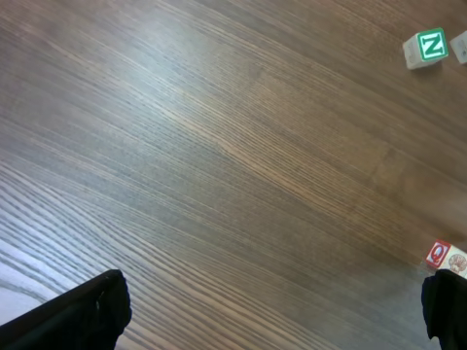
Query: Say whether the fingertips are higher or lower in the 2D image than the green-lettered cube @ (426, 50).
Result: lower
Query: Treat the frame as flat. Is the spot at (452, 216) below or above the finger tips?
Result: above
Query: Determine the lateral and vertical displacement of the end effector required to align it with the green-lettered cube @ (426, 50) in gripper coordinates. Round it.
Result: 6 inches right, 2 inches up
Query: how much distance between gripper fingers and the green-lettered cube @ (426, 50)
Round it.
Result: 12 inches
